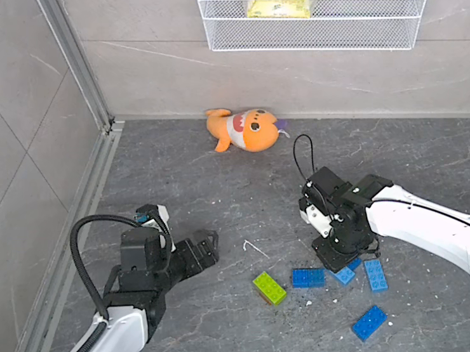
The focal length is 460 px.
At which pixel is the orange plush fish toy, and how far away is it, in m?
(255, 130), 1.083 m
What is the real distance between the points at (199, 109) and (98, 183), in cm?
31.7
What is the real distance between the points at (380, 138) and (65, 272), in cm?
79.0
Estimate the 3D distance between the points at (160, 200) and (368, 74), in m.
0.591
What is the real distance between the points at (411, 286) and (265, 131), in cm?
47.9
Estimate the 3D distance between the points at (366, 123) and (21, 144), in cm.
79.4
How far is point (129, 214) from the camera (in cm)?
104.9
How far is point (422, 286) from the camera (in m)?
0.937
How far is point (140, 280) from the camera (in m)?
0.684
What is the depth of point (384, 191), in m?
0.669
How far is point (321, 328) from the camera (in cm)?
88.1
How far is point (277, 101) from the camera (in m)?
1.230
